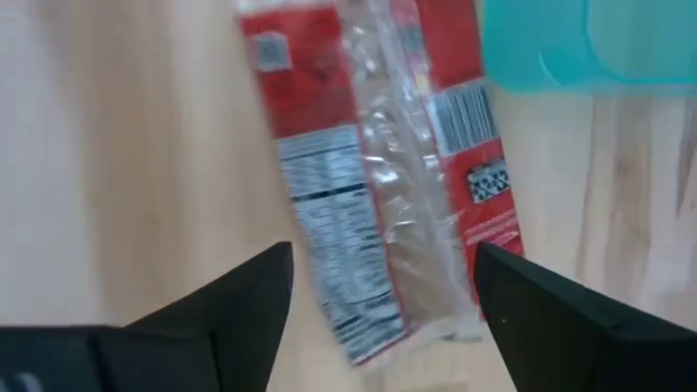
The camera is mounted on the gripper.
how far apart the pale wooden table located at (131, 163) and point (604, 195)
Reply in plain English. The vector from the pale wooden table located at (131, 163) to point (604, 195) has a length of 24.0cm.
Which is farther away in this picture, point (291, 143) or point (549, 146)? Reply in plain English. In this photo, of point (291, 143) and point (549, 146), the more distant one is point (549, 146).
Which one's further back, the pale wooden table located at (131, 163) or point (644, 64)? Reply in plain English. Between the pale wooden table located at (131, 163) and point (644, 64), the one lying at greater depth is point (644, 64).
